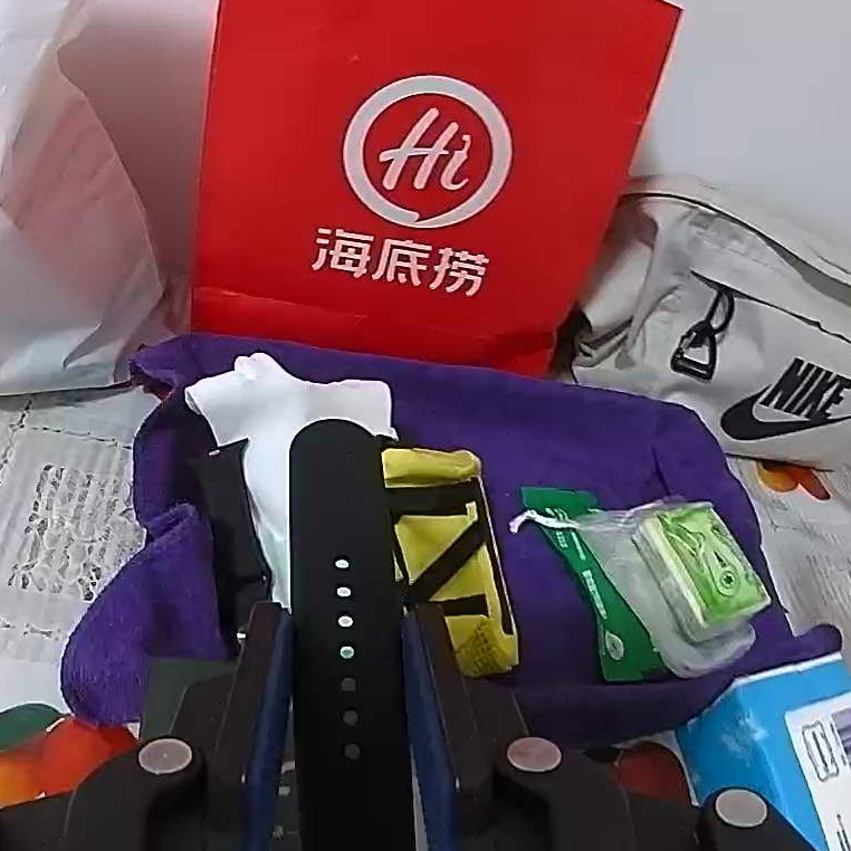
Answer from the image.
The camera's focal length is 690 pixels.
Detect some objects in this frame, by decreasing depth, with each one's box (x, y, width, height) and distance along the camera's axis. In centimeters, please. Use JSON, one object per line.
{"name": "purple towel", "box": [61, 334, 778, 412], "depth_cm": 41.0}
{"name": "yellow black pouch", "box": [382, 446, 136, 231], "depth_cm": 29.3}
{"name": "white cloth", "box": [185, 353, 210, 253], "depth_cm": 28.7}

